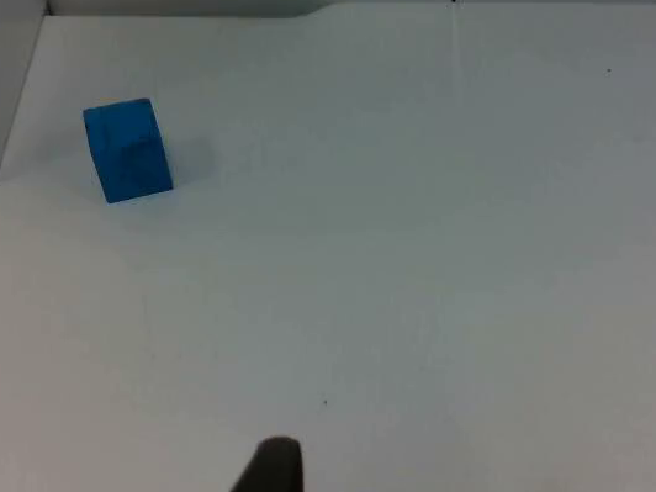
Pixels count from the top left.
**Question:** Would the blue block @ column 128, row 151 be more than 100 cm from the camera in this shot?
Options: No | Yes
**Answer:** No

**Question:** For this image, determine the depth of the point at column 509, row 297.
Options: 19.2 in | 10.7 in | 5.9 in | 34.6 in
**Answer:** 19.2 in

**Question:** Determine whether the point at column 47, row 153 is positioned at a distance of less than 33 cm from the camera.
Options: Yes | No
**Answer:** No

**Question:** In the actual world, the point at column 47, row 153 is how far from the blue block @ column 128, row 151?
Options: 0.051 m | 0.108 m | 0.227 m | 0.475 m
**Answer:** 0.108 m

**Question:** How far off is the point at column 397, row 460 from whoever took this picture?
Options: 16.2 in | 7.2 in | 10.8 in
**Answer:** 16.2 in

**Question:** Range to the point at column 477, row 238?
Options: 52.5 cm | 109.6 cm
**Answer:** 52.5 cm

